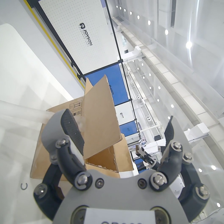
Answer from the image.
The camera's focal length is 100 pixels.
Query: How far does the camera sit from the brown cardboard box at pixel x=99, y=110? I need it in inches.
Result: Close to 11.0 in.
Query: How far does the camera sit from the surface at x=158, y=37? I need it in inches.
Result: Close to 217.2 in.
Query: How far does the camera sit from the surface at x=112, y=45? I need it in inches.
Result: Close to 84.8 in.
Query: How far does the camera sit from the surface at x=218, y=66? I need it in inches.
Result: Close to 127.8 in.
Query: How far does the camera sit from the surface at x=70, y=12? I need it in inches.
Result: Close to 64.6 in.
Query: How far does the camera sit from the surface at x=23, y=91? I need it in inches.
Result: Close to 13.2 in.
